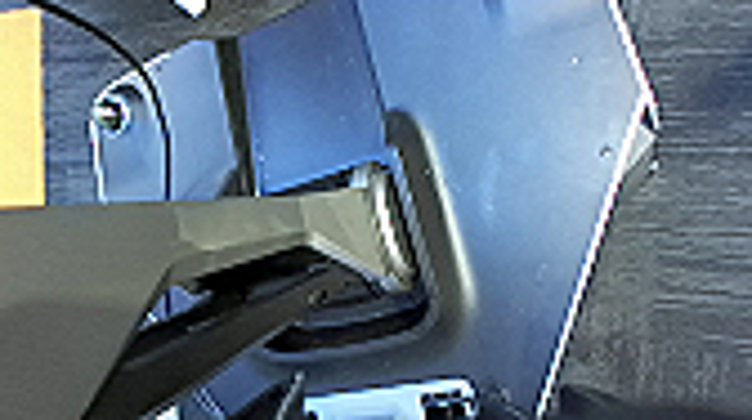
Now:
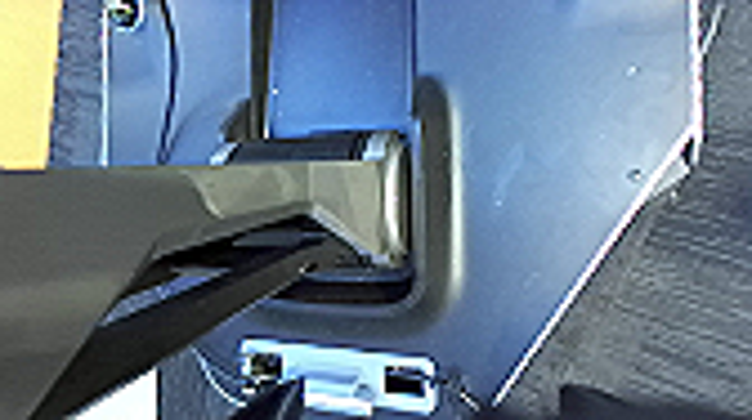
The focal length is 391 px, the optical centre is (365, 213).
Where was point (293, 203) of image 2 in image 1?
[289, 234]
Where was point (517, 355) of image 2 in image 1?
[549, 351]
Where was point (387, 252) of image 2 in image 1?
[392, 273]
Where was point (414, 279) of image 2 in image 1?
[427, 299]
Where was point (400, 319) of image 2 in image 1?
[424, 342]
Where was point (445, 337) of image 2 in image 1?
[473, 350]
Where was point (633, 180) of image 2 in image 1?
[606, 157]
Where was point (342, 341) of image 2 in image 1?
[372, 382]
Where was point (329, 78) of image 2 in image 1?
[306, 133]
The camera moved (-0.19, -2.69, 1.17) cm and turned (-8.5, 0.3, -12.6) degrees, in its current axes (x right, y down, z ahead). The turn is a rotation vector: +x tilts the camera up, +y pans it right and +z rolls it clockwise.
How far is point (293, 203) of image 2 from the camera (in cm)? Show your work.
Match in image 1: (289, 234)
Lens distortion: small
Without the rotation = (289, 234) rotated by (8.5, -0.3, 12.6) degrees = (290, 159)
Disparity in y = 159 - 203 = -44 px
Pixels from centre = 159 - 213 = -54 px
Depth = (focal length * move down - pixels from centre * move ahead) / disparity = (391 * (-2.69) - (-54) * 1.17) / (-44) = (-1051.79 - (-63.18)) / (-44) = -988.61 / (-44) = 22.5 cm
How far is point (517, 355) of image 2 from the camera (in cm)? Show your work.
Match in image 1: (549, 351)
Lens distortion: small
Without the rotation = (549, 351) rotated by (8.5, -0.3, 12.6) degrees = (511, 323)
Disparity in y = 323 - 355 = -32 px
Pixels from centre = 323 - 213 = 110 px
Depth = (focal length * move down - pixels from centre * move ahead) / disparity = (391 * (-2.69) - 110 * 1.17) / (-32) = (-1051.79 - 128.7) / (-32) = -1180.49 / (-32) = 36.9 cm
